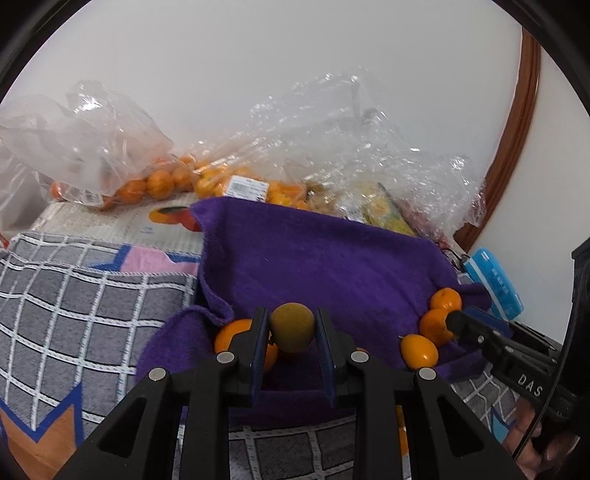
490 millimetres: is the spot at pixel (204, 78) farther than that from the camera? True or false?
False.

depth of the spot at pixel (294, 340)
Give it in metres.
0.105

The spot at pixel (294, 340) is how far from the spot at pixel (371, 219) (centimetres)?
26.9

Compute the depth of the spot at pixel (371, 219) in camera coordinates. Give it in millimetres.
326

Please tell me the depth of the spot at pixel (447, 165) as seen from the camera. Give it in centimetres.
24.9

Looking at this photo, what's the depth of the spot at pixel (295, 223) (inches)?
10.3

